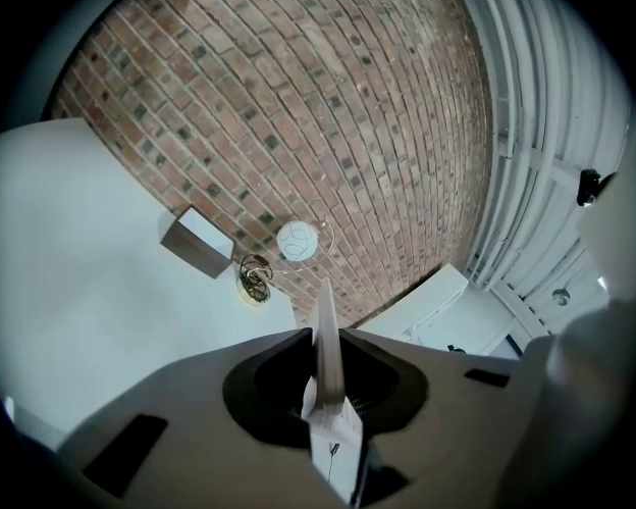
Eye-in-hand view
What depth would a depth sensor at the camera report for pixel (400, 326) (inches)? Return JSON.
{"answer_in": 44.8}
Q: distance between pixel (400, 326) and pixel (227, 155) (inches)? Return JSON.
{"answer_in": 60.3}
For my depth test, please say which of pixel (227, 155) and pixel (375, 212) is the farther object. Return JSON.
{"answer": "pixel (375, 212)"}
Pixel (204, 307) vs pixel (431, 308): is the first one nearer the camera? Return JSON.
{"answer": true}
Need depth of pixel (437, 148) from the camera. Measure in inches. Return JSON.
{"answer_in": 21.1}
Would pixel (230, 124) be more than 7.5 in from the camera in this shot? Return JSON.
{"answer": true}
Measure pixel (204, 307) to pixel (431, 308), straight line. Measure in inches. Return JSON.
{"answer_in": 58.7}
